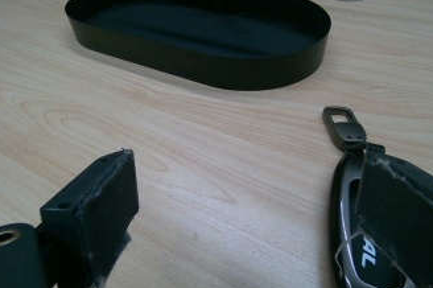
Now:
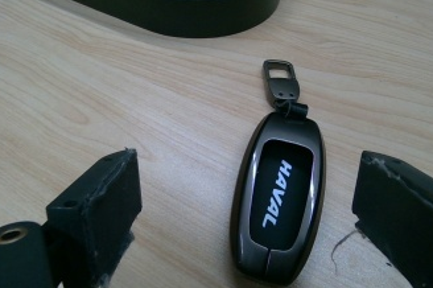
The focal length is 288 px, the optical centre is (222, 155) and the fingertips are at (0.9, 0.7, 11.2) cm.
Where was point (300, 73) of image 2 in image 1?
[359, 117]
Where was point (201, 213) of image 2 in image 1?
[291, 254]
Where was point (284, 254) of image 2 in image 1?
out of view
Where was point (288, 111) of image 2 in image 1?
[365, 152]
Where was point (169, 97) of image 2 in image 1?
[239, 143]
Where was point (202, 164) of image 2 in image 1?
[284, 207]
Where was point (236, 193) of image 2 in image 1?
[331, 234]
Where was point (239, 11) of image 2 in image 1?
[294, 65]
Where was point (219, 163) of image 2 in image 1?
[301, 204]
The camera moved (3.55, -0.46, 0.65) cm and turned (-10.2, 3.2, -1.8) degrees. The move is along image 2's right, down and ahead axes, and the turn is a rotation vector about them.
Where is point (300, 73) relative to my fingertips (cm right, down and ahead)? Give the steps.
Same point in image 1: (359, 117)
Lens distortion: small
Without the rotation = (359, 117) rotated by (10.2, -3.2, 1.8) degrees = (347, 69)
Disparity in x = 347 - 300 = 47 px
Pixels from centre = 347 - 222 = 125 px
Depth = (focal length · move right - pixels from centre · move ahead) / disparity = (288 · 3.55 - 125 · 0.65) / 47 = (1022.4 - 81.25) / 47 = 941.15 / 47 = 20.0 cm
Right of the camera = (x - centre x) · depth / focal length = (300 - 222) · 20.0 / 288 = 5.4 cm
Down from the camera = (y - centre y) · depth / focal length = (73 - 155) · 20.0 / 288 = -5.7 cm
Offset = (right, down, depth) - fingertips = (5.4, -5.7, 20.0) - (0.9, 0.7, 11.2) = (4.5, -6.4, 8.8) cm
Between the fingers? no
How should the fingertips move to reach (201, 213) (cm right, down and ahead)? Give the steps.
Same point in image 1: (291, 254)
Lens distortion: small
Without the rotation = (291, 254) rotated by (10.2, -3.2, 1.8) degrees = (269, 200)
Disparity in x = 269 - 201 = 68 px
Pixels from centre = 269 - 222 = 47 px
Depth = (focal length · move right - pixels from centre · move ahead) / disparity = (288 · 3.55 - 47 · 0.65) / 68 = (1022.4 - 30.55) / 68 = 991.85 / 68 = 14.6 cm
Right of the camera = (x - centre x) · depth / focal length = (201 - 222) · 14.6 / 288 = -1.1 cm
Down from the camera = (y - centre y) · depth / focal length = (213 - 155) · 14.6 / 288 = 2.9 cm
Offset = (right, down, depth) - fingertips = (-1.1, 2.9, 14.6) - (0.9, 0.7, 11.2) = (-2.0, 2.2, 3.4) cm
Between the fingers? no
